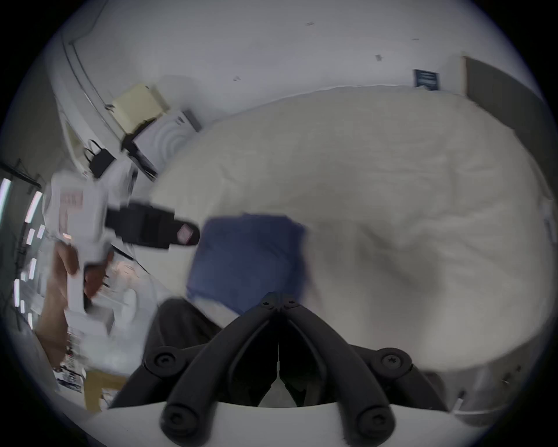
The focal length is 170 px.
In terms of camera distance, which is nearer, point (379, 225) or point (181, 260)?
point (379, 225)

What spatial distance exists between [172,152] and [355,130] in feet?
4.342

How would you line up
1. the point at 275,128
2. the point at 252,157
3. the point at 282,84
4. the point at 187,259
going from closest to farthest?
1. the point at 187,259
2. the point at 252,157
3. the point at 275,128
4. the point at 282,84

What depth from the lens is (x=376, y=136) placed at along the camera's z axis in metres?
0.344

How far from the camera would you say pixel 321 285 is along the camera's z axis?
21.6 centimetres

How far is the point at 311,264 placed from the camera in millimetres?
240

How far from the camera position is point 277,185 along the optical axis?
1.240 feet

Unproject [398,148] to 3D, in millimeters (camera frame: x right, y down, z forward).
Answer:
(278, -173, 292)

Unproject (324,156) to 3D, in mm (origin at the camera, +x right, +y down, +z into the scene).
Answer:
(110, -164, 372)

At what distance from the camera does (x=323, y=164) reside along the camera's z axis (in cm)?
35.7

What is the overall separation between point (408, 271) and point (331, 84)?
3.692 ft

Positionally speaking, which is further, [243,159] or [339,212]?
[243,159]

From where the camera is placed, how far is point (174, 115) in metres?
1.023

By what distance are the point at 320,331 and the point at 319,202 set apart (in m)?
0.258

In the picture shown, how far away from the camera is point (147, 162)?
0.947 metres

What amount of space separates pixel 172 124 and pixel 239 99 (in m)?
0.597

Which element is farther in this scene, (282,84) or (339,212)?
(282,84)

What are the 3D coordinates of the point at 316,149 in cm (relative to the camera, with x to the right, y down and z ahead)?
(9.8, -19.6, 40.3)

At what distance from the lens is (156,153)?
0.963 metres

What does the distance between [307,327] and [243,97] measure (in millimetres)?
1442

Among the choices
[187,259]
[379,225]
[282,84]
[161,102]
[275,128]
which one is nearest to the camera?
[379,225]

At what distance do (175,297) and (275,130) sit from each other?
66.8 centimetres

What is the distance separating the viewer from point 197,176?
2.103 ft
